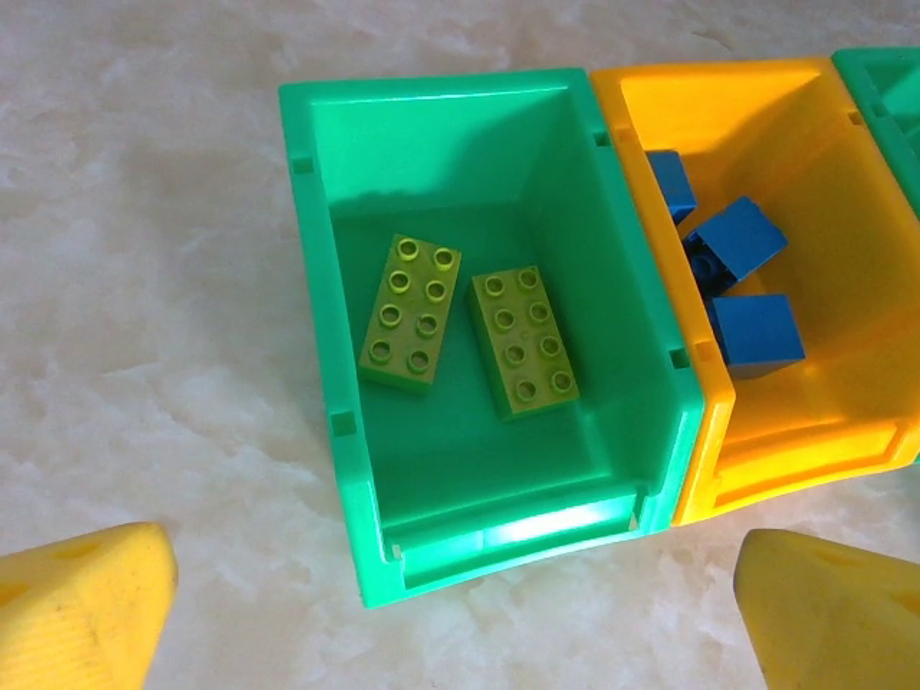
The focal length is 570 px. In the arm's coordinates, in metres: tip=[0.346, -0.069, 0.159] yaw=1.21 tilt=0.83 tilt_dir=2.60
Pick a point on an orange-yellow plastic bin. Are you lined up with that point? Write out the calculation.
Orange-yellow plastic bin: pixel (848, 173)
Going straight down, the gripper lands at: (395, 559)
Offset right in the picture ~ 0.186 m
Offset up in the picture ~ 0.157 m
Picture right, in the arm's axes = (cos(yaw), sin(yaw)) = (cos(1.21), sin(1.21)) = (0.353, 0.936)
Picture up, in the arm's axes = (-sin(yaw), cos(yaw)) = (-0.936, 0.353)
Move = offset right * picture right + offset up * picture up = 0.186 * (0.353, 0.936) + 0.157 * (-0.936, 0.353) = (-0.081, 0.230) m
New position = tip + move = (0.346, -0.069) + (-0.081, 0.230) = (0.265, 0.161) m
Length of the move = sqrt((-0.081)**2 + 0.230**2) = 0.244 m
Lined up (within 0.02 m)? 0.244 >= 0.02, so no
